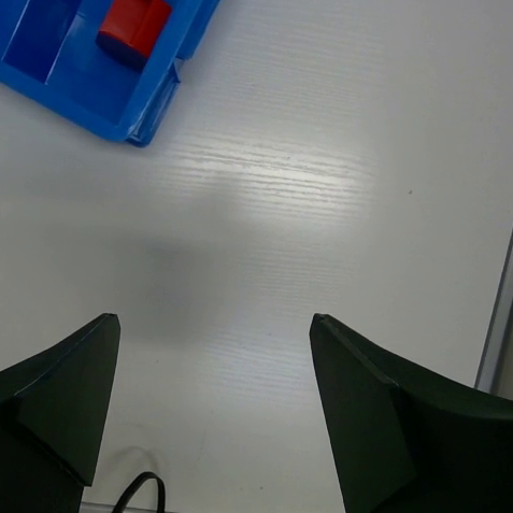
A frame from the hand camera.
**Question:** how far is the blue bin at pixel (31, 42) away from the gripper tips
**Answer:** 22.2 cm

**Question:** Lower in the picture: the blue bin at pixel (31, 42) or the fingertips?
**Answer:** the fingertips

